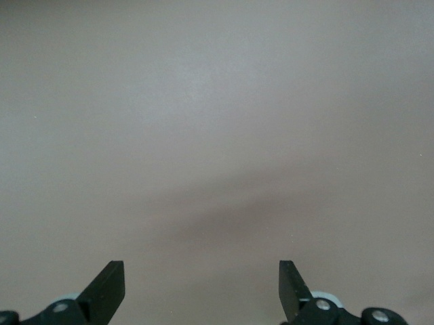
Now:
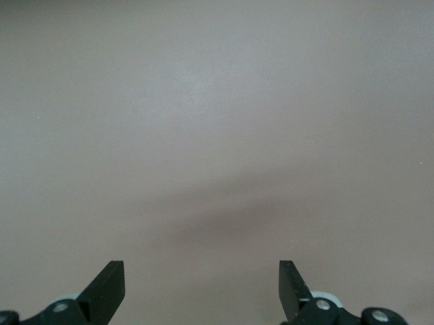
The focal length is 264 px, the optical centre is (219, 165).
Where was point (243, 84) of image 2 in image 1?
[240, 80]
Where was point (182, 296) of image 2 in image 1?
[183, 295]
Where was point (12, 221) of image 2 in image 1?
[10, 222]
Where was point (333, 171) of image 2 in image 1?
[333, 166]
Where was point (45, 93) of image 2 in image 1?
[41, 92]
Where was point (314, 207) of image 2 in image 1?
[314, 202]
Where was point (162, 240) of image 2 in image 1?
[161, 238]
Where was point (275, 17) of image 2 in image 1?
[272, 11]
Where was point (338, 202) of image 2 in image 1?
[338, 197]
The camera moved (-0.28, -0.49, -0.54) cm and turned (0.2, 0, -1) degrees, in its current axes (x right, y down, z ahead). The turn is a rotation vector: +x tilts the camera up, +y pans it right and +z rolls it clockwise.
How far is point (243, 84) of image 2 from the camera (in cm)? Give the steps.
Same point in image 1: (240, 80)
Lens distortion: small
Corrected for the turn = (240, 80) rotated by (-0.2, 0, 1) degrees = (241, 81)
Disparity in y = 81 - 84 = -3 px, too small to triangulate
Depth ≈ 54.3 cm
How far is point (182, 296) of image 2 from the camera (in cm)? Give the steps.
Same point in image 1: (183, 295)
Lens distortion: small
Corrected for the turn = (183, 295) rotated by (-0.2, 0, 1) degrees = (181, 295)
Disparity in x = 181 - 182 = -1 px, too small to triangulate
Depth ≈ 61.7 cm
